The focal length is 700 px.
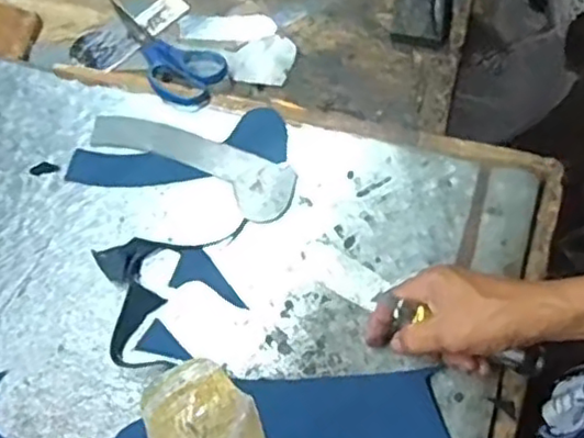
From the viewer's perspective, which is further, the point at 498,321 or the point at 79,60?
the point at 79,60

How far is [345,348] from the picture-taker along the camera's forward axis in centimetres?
58.4

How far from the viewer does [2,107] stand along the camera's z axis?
2.328ft

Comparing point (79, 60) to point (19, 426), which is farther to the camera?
point (79, 60)

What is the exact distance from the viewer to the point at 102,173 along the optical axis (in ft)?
2.203

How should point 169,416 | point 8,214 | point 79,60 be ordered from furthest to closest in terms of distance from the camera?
point 79,60
point 8,214
point 169,416

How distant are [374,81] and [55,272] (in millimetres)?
348

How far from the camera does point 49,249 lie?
654 mm

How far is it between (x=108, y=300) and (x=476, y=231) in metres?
0.325

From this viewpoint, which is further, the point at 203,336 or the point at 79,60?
the point at 79,60

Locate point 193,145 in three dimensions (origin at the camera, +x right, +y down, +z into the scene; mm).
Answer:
(-90, -68, 663)

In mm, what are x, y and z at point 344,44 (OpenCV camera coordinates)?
(54, -177, 712)

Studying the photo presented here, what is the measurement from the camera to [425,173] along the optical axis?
0.614 metres

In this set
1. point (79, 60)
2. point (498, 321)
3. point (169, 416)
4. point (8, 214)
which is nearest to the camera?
point (498, 321)

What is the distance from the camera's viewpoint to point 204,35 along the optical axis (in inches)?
28.88

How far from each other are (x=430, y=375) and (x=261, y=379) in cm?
13.9

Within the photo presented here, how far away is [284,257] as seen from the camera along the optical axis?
0.618 meters

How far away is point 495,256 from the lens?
584 millimetres

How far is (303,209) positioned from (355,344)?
128mm

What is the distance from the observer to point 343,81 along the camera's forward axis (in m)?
0.697

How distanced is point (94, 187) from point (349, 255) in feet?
0.810

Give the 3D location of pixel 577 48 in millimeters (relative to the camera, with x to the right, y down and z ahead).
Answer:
(721, -428, 1721)

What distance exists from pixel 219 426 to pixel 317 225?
187mm
